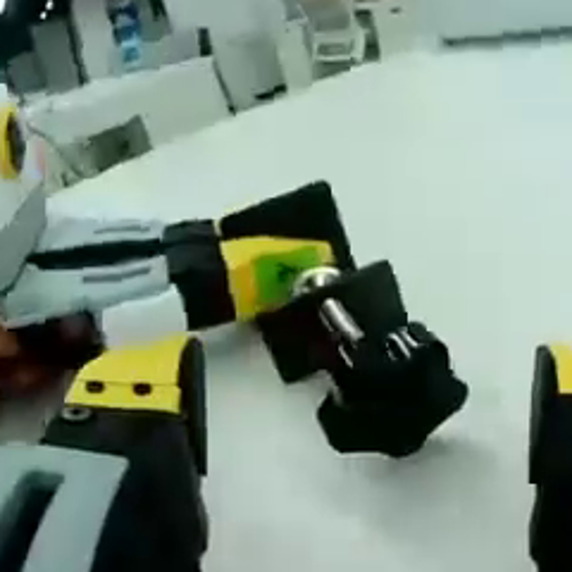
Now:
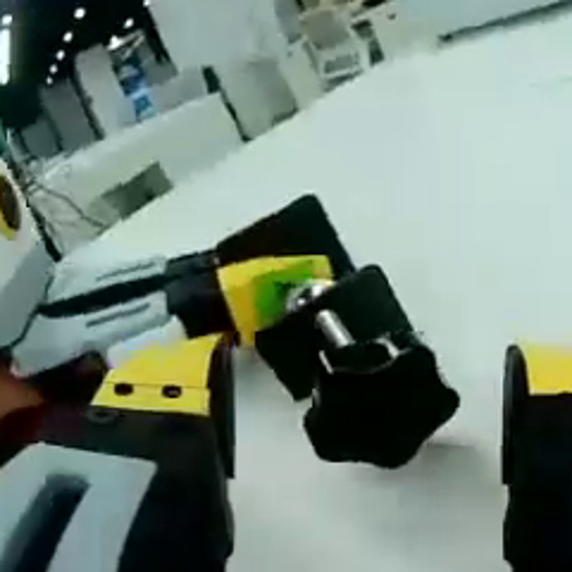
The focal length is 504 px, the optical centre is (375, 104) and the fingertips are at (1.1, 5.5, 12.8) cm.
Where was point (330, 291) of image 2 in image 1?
[337, 281]
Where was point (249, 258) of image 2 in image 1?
[251, 235]
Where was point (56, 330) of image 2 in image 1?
[47, 282]
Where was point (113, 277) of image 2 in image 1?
[109, 234]
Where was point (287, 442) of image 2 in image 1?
[278, 424]
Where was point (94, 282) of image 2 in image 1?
[89, 236]
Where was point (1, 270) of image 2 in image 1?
out of view
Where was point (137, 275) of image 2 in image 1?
[134, 236]
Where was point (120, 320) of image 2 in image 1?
[117, 281]
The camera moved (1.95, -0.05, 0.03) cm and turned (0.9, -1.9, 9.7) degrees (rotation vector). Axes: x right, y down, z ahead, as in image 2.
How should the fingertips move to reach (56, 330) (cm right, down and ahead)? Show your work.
Match in image 1: (47, 282)
Lens distortion: too large to triangulate
Estimated depth: about 14.3 cm
Right of the camera: about -11.7 cm
Down from the camera: about 8.2 cm
From the fingertips = (right, down, depth) - fingertips = (-11.7, 8.2, 14.3) - (1.1, 5.5, 12.8) = (-12.8, 2.7, 1.5) cm
Would closing now pinch that exact spot? no
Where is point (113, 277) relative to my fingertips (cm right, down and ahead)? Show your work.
Match in image 1: (109, 234)
Lens distortion: too large to triangulate
Estimated depth: about 18.8 cm
Right of the camera: about -11.4 cm
Down from the camera: about 7.5 cm
From the fingertips = (right, down, depth) - fingertips = (-11.4, 7.5, 18.8) - (1.1, 5.5, 12.8) = (-12.5, 2.0, 6.0) cm
Would closing now pinch that exact spot? no
